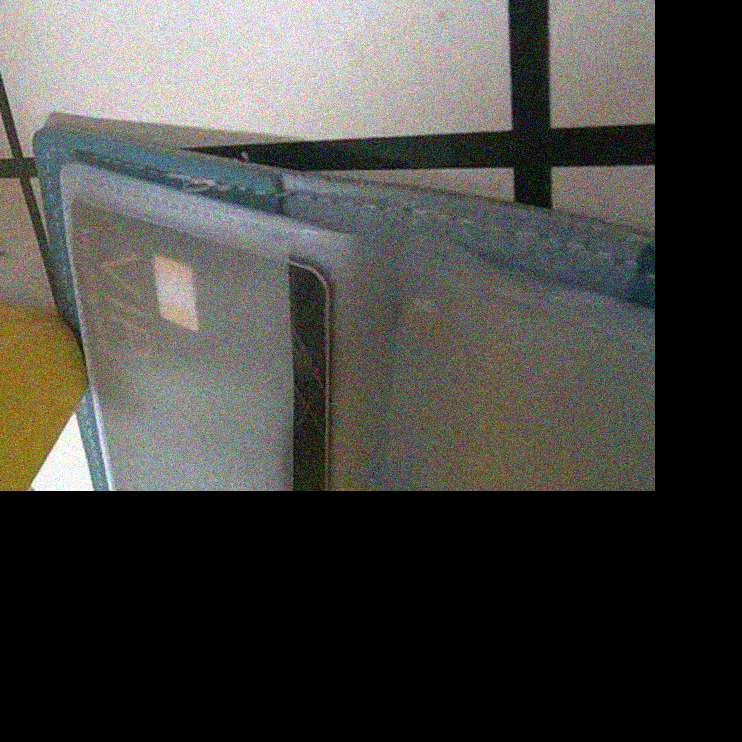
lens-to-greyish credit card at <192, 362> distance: 9.7 cm.
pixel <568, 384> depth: 6.7 cm.
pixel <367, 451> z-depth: 8.4 cm.
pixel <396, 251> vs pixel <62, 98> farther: Pixel <62, 98>.
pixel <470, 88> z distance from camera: 7.1 cm.
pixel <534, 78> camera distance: 6.7 cm.
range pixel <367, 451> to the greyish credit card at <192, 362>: 3.1 cm.
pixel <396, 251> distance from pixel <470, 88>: 1.9 cm.
